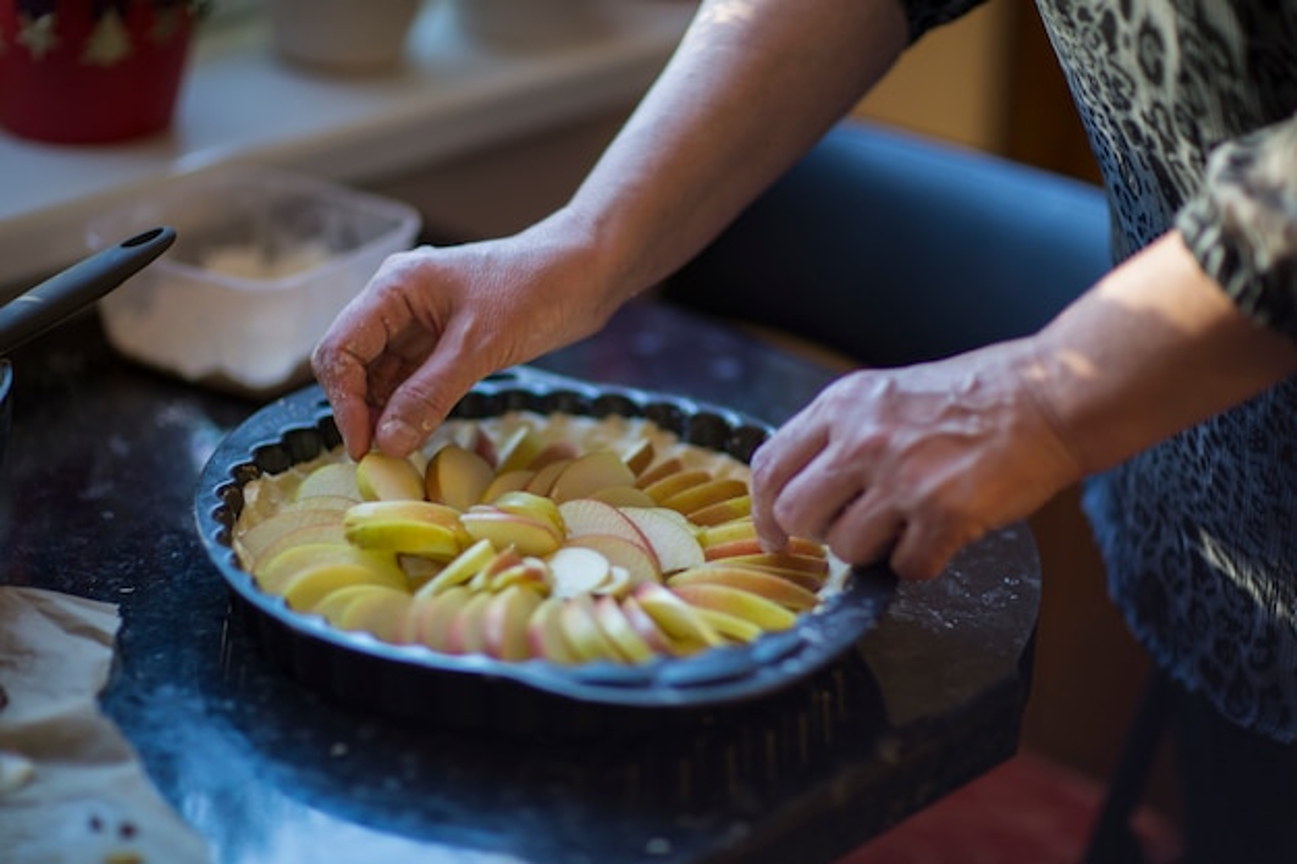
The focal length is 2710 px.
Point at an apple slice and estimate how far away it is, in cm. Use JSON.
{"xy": [751, 585], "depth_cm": 115.6}
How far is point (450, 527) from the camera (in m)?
1.175
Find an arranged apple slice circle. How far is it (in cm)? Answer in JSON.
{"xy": [531, 545], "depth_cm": 117.6}
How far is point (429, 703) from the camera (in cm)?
110.6
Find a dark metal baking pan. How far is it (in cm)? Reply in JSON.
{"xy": [531, 678], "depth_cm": 106.6}
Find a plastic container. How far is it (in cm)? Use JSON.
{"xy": [245, 272], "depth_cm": 153.5}
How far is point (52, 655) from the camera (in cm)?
116.8
